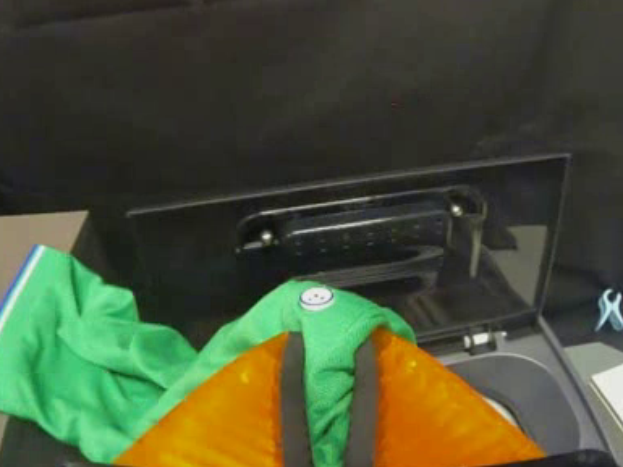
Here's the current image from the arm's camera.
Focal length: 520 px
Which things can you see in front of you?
I can see a green cloth, orange gripper fingers, an open dark lid, a grey machine with an opening, a light blue clip and a black backdrop.
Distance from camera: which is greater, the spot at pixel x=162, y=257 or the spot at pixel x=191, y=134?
the spot at pixel x=191, y=134
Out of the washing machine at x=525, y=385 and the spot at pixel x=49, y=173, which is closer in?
the washing machine at x=525, y=385
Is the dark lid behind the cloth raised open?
Yes, it's open.
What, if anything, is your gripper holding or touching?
My gripper is holding a green cloth between its fingers.
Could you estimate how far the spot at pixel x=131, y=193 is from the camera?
roughly 989 millimetres
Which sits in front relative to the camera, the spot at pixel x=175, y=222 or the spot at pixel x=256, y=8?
the spot at pixel x=175, y=222
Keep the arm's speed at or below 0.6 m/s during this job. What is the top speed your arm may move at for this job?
My arm may move at up to 0.6 m/s.
